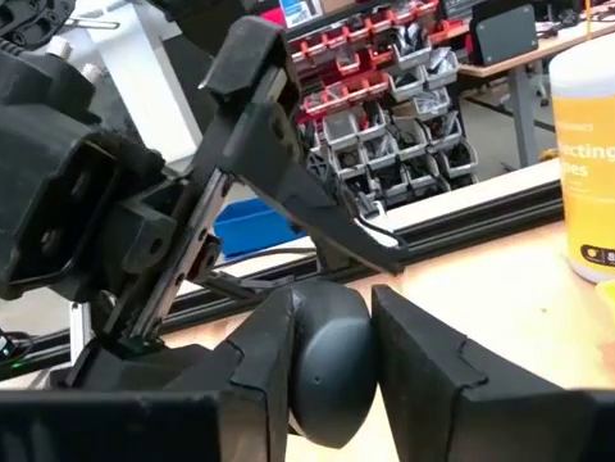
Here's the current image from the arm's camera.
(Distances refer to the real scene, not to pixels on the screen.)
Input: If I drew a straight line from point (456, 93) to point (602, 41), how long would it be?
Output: 1.883 metres
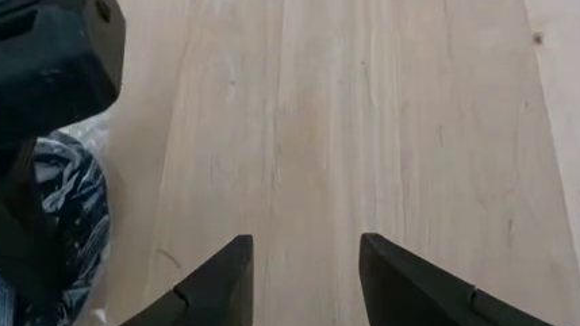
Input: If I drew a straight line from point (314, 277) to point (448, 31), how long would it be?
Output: 0.106 metres
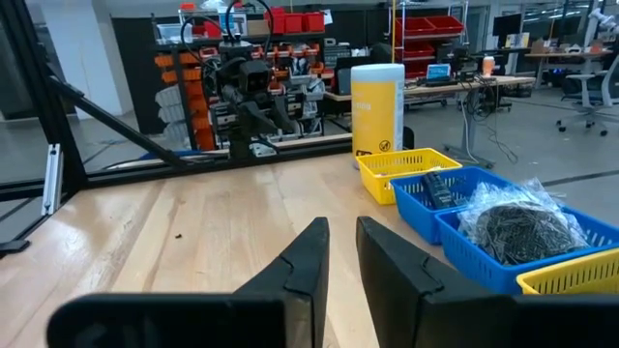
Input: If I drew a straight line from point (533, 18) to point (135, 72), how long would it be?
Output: 5.281 metres
